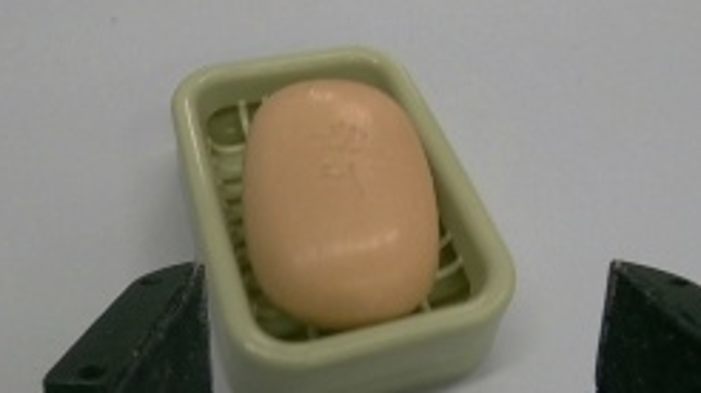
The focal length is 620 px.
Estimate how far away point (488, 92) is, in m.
0.269
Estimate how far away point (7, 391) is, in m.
0.179
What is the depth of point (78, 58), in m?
0.263
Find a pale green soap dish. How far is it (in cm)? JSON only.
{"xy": [377, 357], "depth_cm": 16.3}
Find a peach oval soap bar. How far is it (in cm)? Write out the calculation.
Location: (340, 200)
Opposite edges: (243, 205), (437, 205)
Apparent size = 437 - 243 = 194 px
Real size ~ 5.7 cm
Distance = focal length * real size / apparent size = 620 * 5.7 / 194 = 18.2 cm
